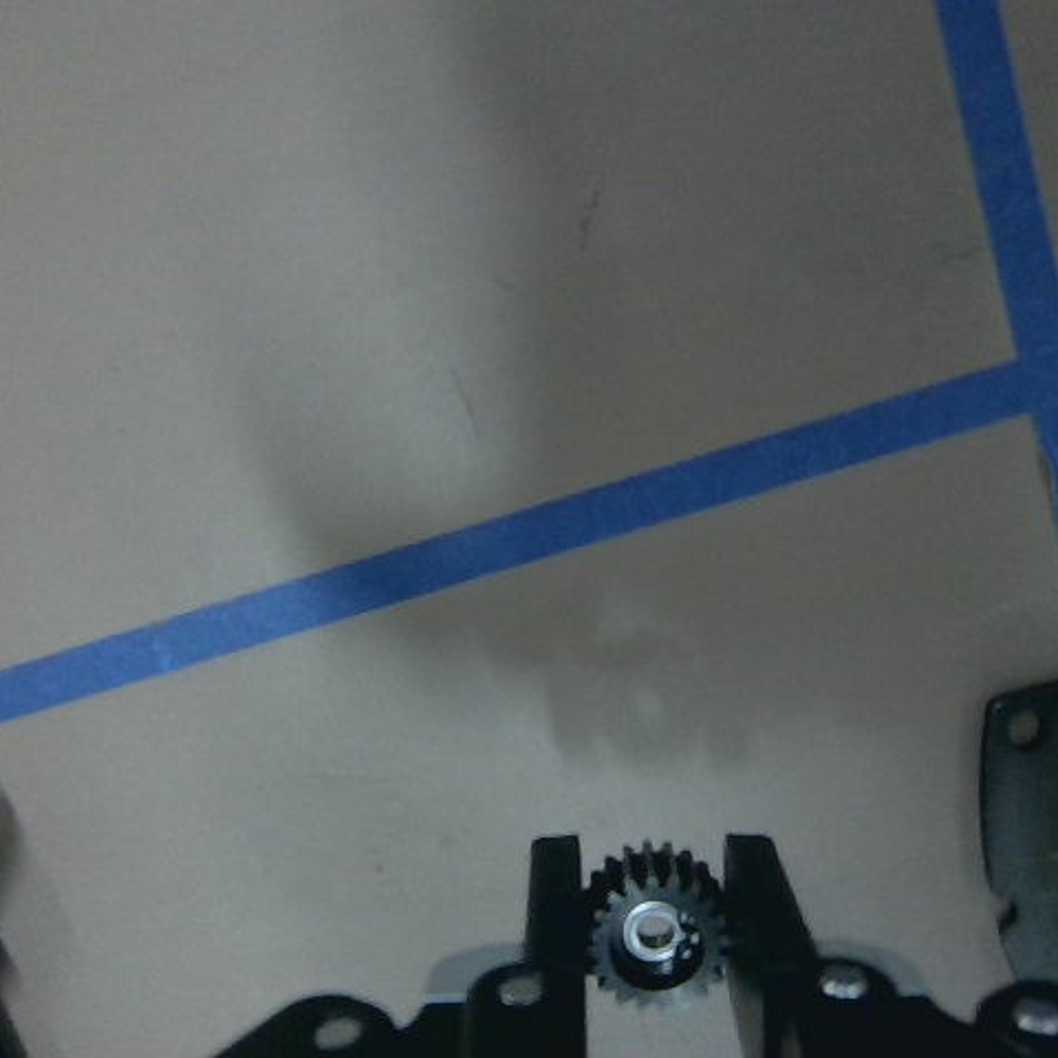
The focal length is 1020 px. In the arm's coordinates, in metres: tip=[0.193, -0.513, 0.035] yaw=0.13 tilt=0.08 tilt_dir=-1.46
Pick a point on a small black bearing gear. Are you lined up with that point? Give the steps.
Small black bearing gear: pixel (651, 944)
Where the gripper would land: (651, 899)
Gap right in the image ~ 0.000 m
Gap up in the image ~ -0.003 m
Image right, in the arm's axes = (cos(yaw), sin(yaw)) = (cos(0.13), sin(0.13)) = (0.992, 0.130)
Image up, in the arm's axes = (-sin(yaw), cos(yaw)) = (-0.130, 0.992)
Move = gap right * image right + gap up * image up = 0.000 * (0.992, 0.130) + (-0.003) * (-0.130, 0.992) = (0.000, -0.003) m
New position = tip + move = (0.193, -0.513) + (0.000, -0.003) = (0.193, -0.516) m
Length of the move = sqrt(0.000**2 + (-0.003)**2) = 0.003 m
Lined up (within 0.02 m)? 0.003 < 0.02, so yes
